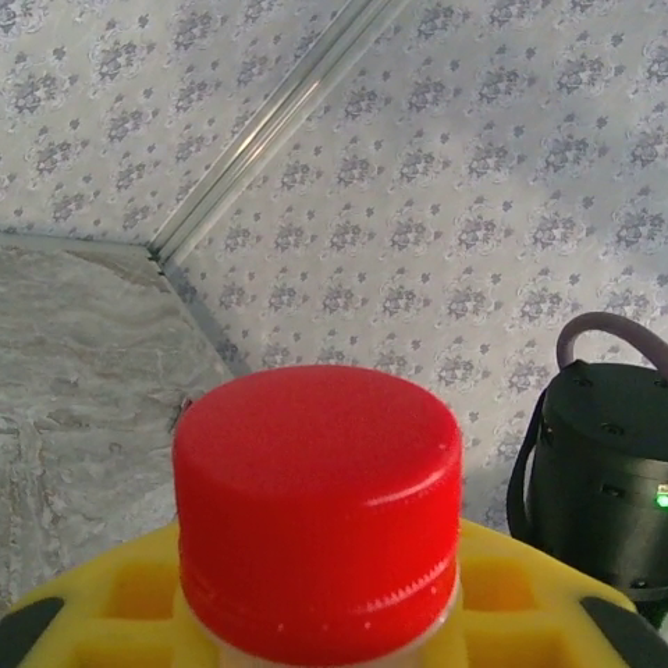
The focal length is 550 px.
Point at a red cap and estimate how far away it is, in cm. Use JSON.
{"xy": [317, 473], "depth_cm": 5.4}
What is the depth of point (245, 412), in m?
0.065
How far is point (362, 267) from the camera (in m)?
0.737
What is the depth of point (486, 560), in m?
0.070
